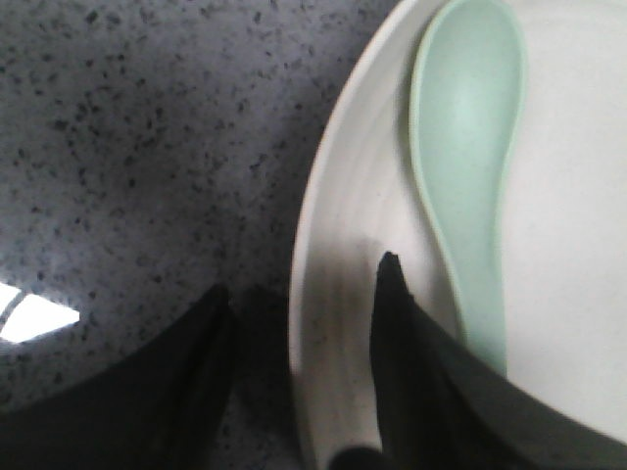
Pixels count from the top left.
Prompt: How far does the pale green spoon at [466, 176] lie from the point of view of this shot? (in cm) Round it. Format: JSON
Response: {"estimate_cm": 13}

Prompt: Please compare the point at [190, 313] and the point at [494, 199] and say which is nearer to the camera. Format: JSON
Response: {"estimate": "point at [190, 313]"}

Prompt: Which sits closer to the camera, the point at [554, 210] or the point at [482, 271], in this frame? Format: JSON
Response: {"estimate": "point at [482, 271]"}

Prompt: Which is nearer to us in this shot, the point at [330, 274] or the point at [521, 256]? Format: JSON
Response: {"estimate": "point at [330, 274]"}

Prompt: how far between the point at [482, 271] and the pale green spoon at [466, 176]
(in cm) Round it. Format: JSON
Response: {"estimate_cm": 3}

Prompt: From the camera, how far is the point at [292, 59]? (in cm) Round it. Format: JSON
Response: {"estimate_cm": 14}

